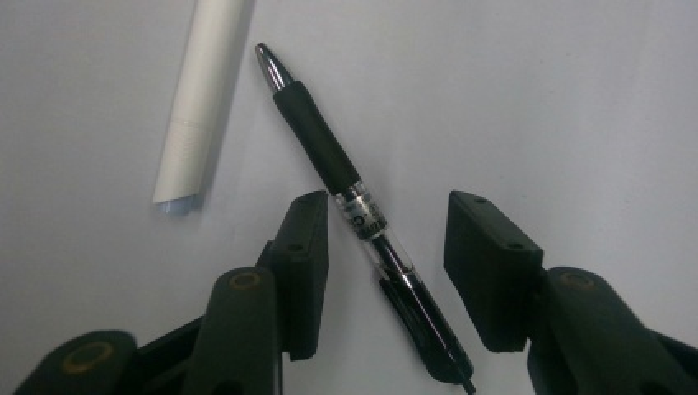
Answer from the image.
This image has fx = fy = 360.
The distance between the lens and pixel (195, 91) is 0.11m.
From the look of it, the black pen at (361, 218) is 0.12m from the camera.
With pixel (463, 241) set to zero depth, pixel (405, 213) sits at 0.05m.
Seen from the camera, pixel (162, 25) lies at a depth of 0.12m.
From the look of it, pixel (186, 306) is 0.13m from the camera.
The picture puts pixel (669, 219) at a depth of 0.16m.
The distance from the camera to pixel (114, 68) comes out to 0.11m.
